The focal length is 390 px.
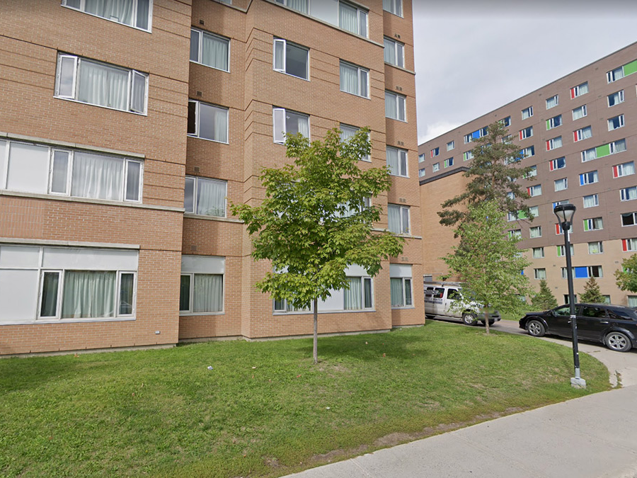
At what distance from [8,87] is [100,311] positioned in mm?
6183

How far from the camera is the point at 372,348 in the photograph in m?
11.3

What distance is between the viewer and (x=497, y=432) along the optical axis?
5.66 metres

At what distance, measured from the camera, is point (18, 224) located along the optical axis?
10579 mm

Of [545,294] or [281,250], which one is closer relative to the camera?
[281,250]

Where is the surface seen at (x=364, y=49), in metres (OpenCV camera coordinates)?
(1.99, -8.04, 16.51)

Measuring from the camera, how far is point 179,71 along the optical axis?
13.1 meters

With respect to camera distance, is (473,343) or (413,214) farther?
(413,214)

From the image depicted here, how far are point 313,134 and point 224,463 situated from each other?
39.4ft

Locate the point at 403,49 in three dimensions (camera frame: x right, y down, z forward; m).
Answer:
(4.20, -9.29, 18.88)

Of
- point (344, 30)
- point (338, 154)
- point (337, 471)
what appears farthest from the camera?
point (344, 30)

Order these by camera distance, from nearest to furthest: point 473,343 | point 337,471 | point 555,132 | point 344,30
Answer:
point 337,471
point 473,343
point 344,30
point 555,132

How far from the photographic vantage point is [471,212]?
1578cm

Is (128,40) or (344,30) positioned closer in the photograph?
(128,40)

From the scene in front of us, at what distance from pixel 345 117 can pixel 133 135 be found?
758 cm

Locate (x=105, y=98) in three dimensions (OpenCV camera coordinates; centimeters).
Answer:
(-612, -407, 1206)

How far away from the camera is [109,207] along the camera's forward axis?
1154 cm

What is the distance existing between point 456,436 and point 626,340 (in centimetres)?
1186

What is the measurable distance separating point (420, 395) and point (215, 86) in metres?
12.4

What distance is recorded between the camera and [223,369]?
847 cm

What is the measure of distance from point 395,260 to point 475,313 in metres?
3.93

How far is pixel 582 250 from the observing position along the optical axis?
3708 centimetres

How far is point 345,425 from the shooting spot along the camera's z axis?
20.0 ft
